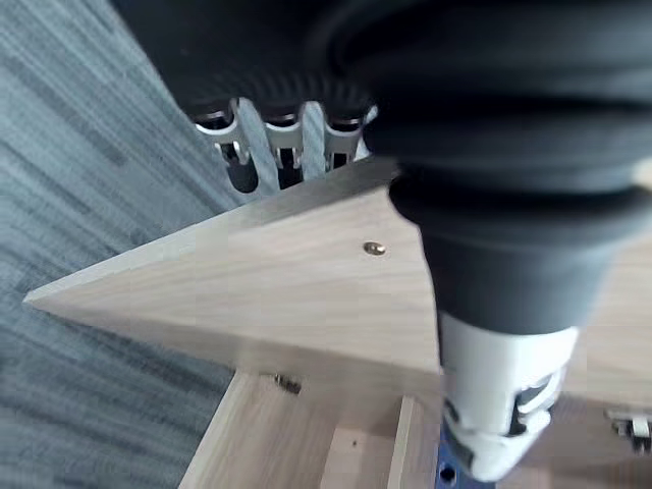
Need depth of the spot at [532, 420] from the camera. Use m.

0.114 metres

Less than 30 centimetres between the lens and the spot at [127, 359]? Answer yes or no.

no

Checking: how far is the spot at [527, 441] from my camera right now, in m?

0.123 metres

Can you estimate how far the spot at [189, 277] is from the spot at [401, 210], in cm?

18.7 centimetres

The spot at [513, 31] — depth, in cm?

3.8 centimetres

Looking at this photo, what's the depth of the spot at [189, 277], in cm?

21.4 centimetres

